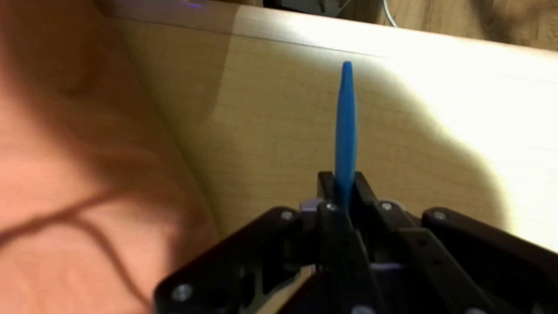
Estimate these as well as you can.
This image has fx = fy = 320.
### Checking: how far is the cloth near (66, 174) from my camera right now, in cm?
18.0 centimeters

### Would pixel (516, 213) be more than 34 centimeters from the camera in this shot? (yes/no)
no

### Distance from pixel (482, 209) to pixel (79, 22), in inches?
11.2 inches

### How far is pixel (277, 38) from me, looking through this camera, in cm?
22.1 centimeters

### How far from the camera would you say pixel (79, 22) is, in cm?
18.1 centimeters

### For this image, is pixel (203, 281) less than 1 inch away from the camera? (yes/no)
no

